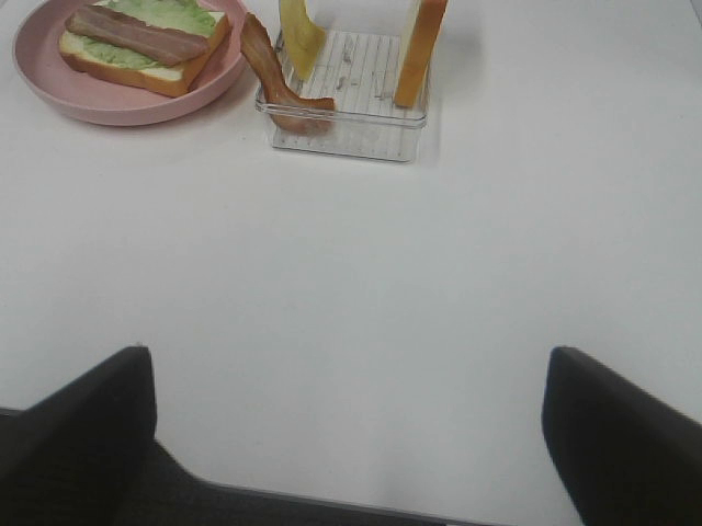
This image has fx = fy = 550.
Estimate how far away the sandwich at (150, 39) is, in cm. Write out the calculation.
Actual span ≈ 12.8 cm
Endpoints: (66, 20), (210, 54)
Apparent span = √((210 - 66)² + (54 - 20)²) = 148 px
Distance = focal length × actual span / apparent span = 550 × 12.8 / 148 = 47.6 cm
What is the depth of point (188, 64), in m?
0.469
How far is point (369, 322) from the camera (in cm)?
35.7
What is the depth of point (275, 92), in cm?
42.4
